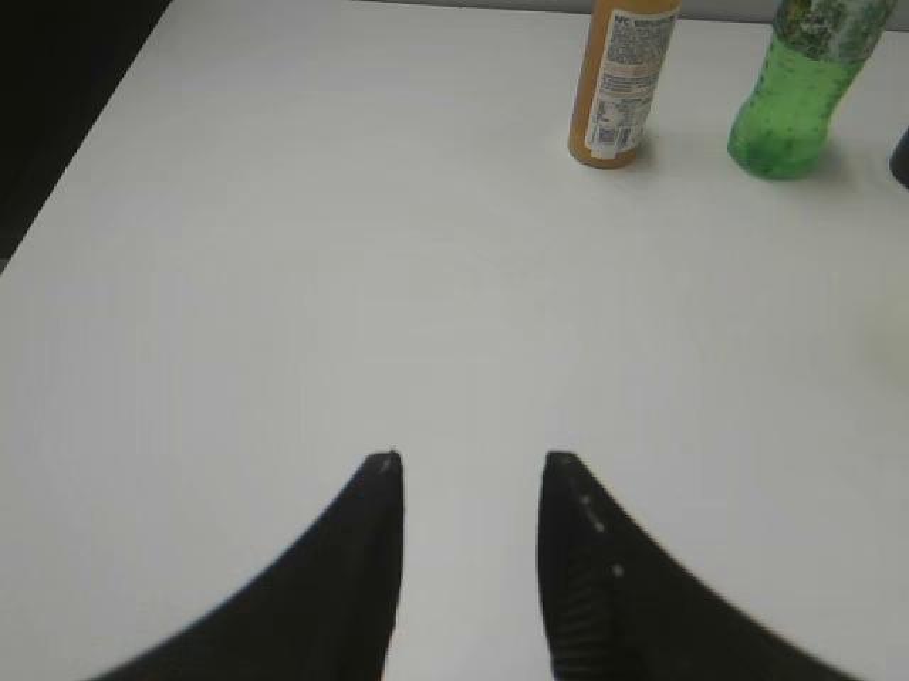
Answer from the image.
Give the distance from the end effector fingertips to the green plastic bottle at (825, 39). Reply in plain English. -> Measured at the fingertips, my distance to the green plastic bottle at (825, 39) is 409 millimetres.
